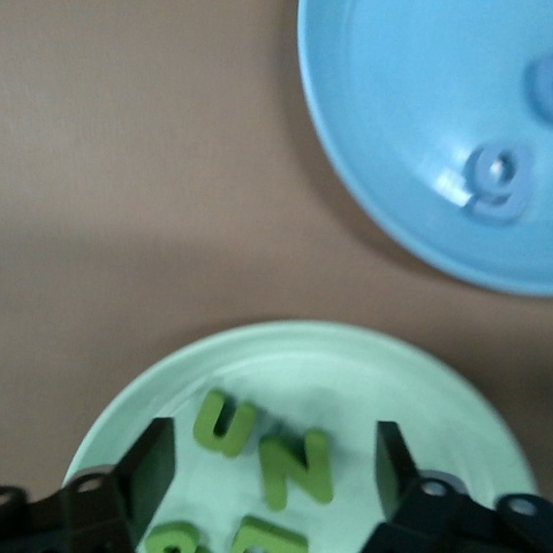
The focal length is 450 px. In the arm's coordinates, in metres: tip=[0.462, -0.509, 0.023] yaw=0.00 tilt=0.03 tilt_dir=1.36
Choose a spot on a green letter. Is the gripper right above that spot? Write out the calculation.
Green letter: at (280, 466)
Where the gripper would land: (278, 426)
Error right in the image ≈ 0.001 m
Error up in the image ≈ -0.013 m
Image right, in the arm's axes = (cos(yaw), sin(yaw)) = (cos(0.00), sin(0.00)) = (1.000, 0.000)
Image up, in the arm's axes = (-sin(yaw), cos(yaw)) = (0.000, 1.000)
Move = error right · image right + error up · image up = 0.001 · (1.000, 0.000) + (-0.013) · (0.000, 1.000) = (0.001, -0.013) m
New position = tip + move = (0.462, -0.509) + (0.001, -0.013) = (0.463, -0.522) m
Distance to move = √(0.001² + (-0.013)²) = 0.013 m
Lined up (within 0.02 m)? 0.013 < 0.02, so yes
